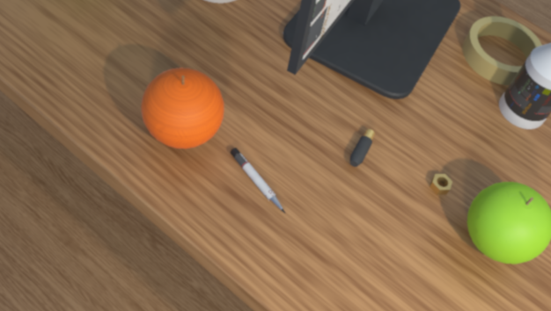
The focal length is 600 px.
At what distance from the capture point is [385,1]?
765 mm

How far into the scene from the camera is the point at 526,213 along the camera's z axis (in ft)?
1.745

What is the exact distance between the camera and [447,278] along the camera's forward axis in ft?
1.855

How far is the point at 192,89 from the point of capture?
56.3 centimetres

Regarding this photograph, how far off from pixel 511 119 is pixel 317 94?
0.229 metres

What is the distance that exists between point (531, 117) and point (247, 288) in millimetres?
377

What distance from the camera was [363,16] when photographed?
0.723m

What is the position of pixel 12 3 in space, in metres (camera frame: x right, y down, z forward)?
(-0.298, -0.172, 0.693)

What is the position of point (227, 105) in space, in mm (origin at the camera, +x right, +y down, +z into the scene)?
(-52, -54, 649)

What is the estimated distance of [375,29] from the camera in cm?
73.2

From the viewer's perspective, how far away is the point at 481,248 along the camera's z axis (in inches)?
22.02

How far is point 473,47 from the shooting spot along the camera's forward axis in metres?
0.718

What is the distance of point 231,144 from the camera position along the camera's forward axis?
62.2cm

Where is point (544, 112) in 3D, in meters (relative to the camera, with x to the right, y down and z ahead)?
(0.302, -0.048, 0.661)
